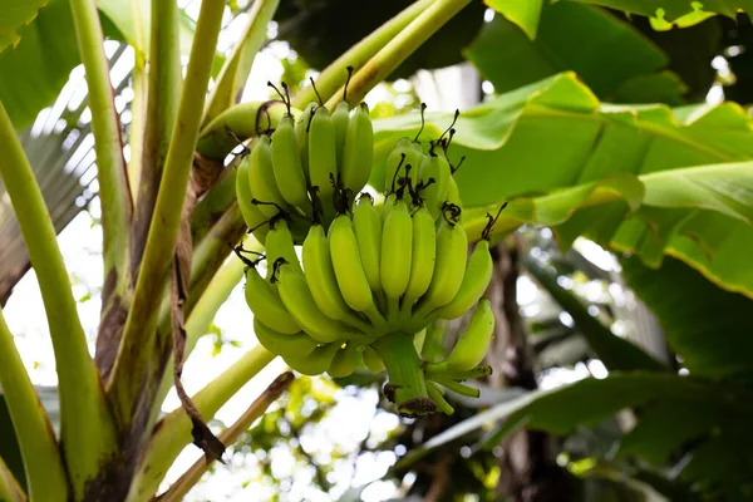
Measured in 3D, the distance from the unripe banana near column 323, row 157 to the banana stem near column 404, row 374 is 0.3 m.
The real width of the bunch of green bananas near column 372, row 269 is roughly 0.3 m.
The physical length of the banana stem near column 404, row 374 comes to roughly 0.1 m.
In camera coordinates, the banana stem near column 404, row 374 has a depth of 1.3 m.
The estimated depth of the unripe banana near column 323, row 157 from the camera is 1.4 m.
